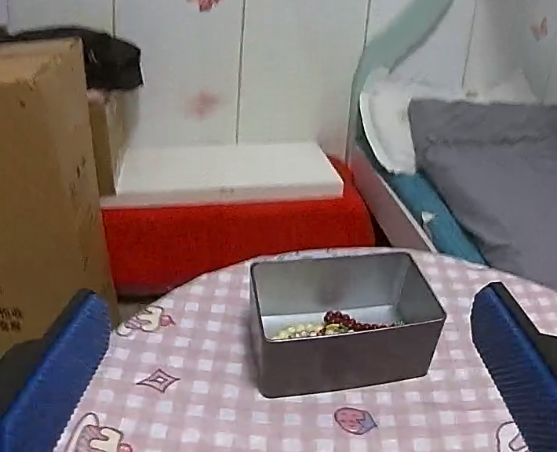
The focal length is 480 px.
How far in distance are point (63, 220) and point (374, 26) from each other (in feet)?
3.664

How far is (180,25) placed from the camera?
4.394 ft

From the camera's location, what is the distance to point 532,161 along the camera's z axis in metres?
1.209

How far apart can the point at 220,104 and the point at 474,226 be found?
2.847 feet

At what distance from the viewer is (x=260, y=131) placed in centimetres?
157.2

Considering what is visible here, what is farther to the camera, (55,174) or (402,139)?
(402,139)

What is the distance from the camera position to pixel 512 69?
1.578 meters

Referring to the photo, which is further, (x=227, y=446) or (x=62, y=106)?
(x=62, y=106)

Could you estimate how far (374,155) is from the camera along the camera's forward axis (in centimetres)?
142.6

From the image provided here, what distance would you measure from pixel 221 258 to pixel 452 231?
24.74 inches

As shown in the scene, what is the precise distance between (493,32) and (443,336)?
1.452 meters

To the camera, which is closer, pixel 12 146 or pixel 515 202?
pixel 12 146

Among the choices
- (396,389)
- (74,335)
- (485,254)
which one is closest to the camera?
(74,335)

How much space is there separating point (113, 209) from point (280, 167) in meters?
0.499

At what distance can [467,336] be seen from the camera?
16.74 inches

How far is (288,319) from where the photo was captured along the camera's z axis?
443 mm

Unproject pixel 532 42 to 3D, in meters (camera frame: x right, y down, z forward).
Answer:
(0.948, -0.655, 1.534)

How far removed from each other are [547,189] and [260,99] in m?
0.908

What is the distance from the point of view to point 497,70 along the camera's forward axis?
5.171 feet

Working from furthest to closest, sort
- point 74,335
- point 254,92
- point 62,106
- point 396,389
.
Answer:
1. point 254,92
2. point 62,106
3. point 396,389
4. point 74,335

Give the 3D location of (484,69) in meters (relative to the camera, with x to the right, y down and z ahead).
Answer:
(0.740, -0.545, 1.564)

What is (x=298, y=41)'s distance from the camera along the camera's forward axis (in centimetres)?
142.7

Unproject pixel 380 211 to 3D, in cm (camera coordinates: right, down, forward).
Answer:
(29.9, -3.9, 140.3)
